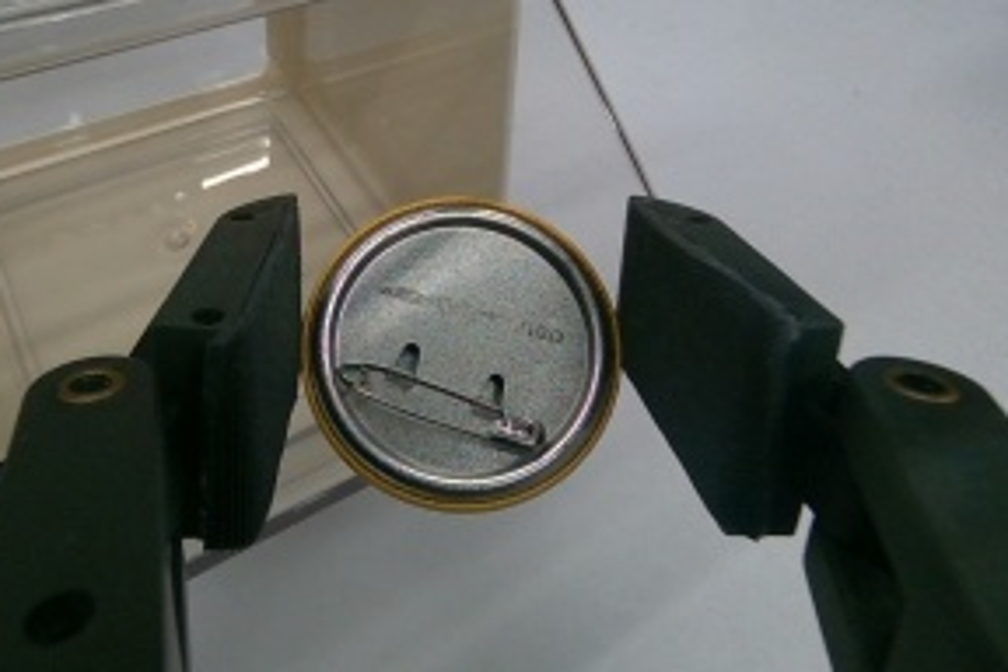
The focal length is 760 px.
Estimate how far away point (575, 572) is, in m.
0.18
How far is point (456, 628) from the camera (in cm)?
16.7
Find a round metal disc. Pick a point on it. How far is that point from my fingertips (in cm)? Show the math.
Where the fingertips would meet: pixel (480, 266), depth ≈ 11.2 cm
Round metal disc: pixel (460, 334), depth ≈ 10.5 cm
Ahead = object depth - fingertip depth = 10.5 - 11.2 = -0.7 cm
Right of the fingertips ≈ -0.3 cm
Down from the fingertips ≈ 0.9 cm
Straight-line distance = sqrt(ahead^2 + right^2 + down^2) = sqrt((-0.7)^2 + (-0.3)^2 + 0.9^2) = 1.2 cm
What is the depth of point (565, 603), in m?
0.17
